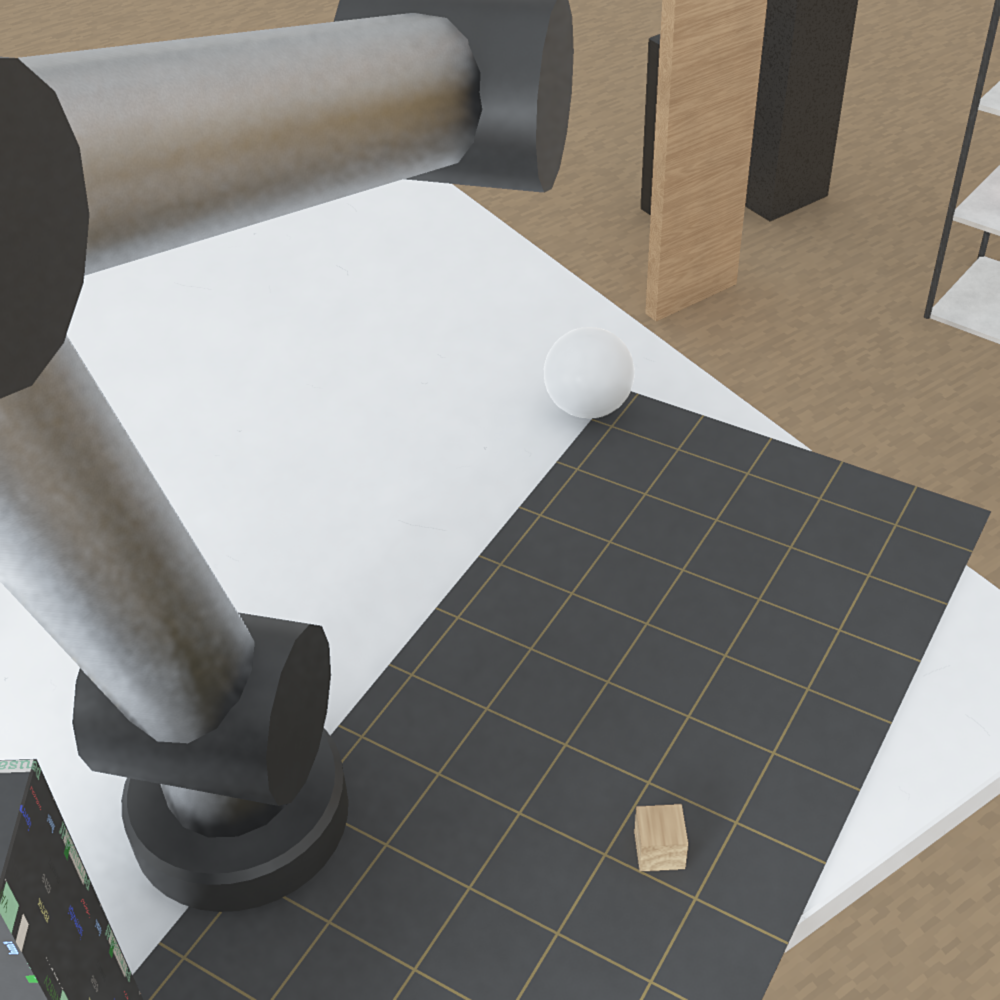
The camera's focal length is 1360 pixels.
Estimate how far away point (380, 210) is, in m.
1.237
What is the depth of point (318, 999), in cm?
68.6
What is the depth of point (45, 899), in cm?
43.3
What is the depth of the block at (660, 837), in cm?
71.2
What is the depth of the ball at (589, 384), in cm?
98.2
